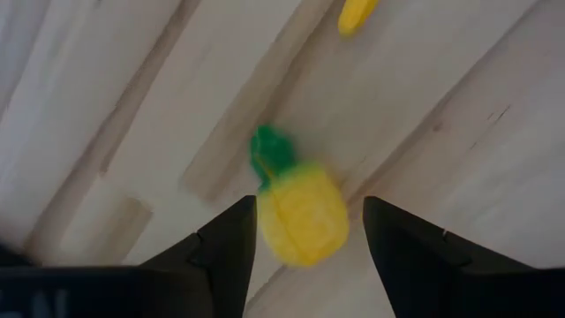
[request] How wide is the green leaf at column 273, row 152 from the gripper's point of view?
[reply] 0.024 meters or so.
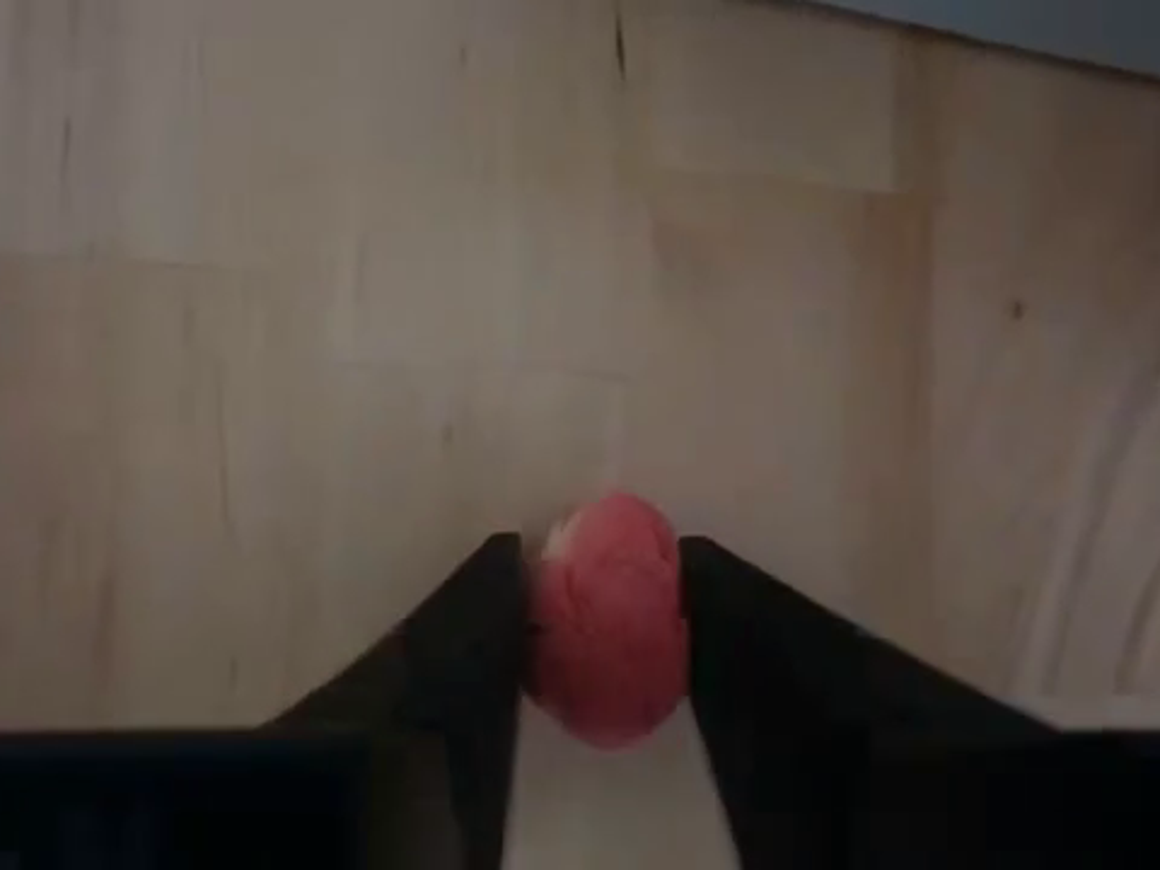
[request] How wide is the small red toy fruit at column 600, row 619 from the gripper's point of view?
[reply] 0.018 meters or so.
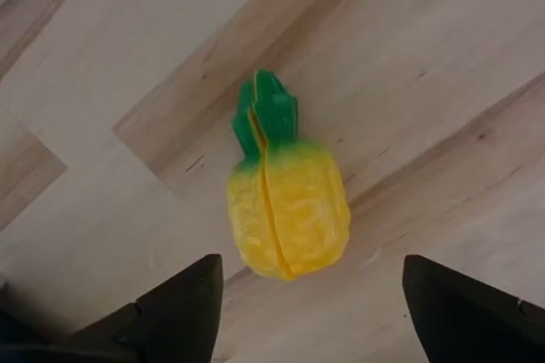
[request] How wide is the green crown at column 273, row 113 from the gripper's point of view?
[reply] 0.025 meters or so.
